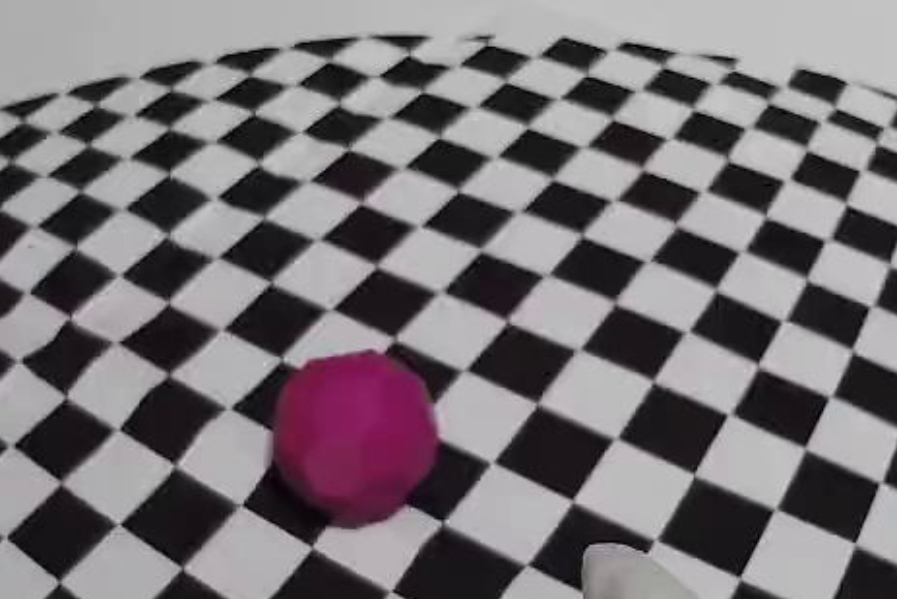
How much jaw opening does the ball require?
Answer: around 0.034 m
Find the depth of the ball.
Answer: around 0.203 m
